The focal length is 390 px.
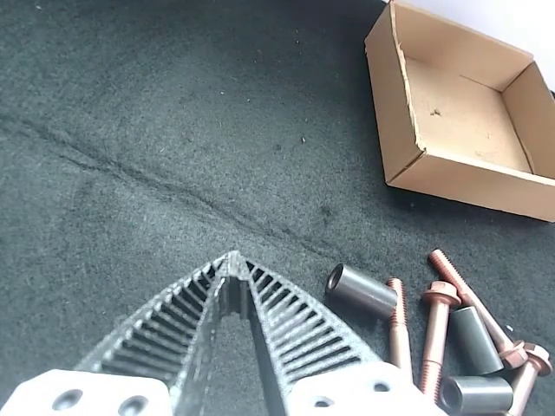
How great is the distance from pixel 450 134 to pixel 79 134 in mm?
266

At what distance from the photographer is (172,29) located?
0.851 feet

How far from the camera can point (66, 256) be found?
0.558 feet

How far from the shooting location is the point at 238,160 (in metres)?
0.228

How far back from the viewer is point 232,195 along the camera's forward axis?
21.5cm

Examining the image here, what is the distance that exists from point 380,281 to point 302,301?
0.425ft

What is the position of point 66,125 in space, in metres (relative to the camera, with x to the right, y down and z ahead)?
(-0.103, -0.039, 0.199)

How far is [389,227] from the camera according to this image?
0.810 ft

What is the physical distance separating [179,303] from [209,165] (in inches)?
4.84

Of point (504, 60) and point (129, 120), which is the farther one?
point (504, 60)

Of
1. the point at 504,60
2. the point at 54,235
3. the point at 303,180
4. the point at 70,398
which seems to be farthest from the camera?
the point at 504,60

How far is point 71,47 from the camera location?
0.733ft

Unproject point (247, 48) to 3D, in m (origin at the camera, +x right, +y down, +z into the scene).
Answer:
(-0.017, -0.109, 0.278)

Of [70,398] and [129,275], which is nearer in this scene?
[70,398]

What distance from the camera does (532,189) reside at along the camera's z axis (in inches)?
10.27

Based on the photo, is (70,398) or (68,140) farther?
(68,140)

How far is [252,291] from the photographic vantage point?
0.116m

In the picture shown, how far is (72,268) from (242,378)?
3.42 inches

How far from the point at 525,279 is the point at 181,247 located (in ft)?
0.769

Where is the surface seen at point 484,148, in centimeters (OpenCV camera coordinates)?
(17.3, -4.5, 32.1)

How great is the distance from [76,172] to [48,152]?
16 mm

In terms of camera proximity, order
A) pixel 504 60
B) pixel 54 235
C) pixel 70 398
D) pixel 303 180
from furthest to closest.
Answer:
1. pixel 504 60
2. pixel 303 180
3. pixel 54 235
4. pixel 70 398

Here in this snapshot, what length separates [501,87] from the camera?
0.364 meters
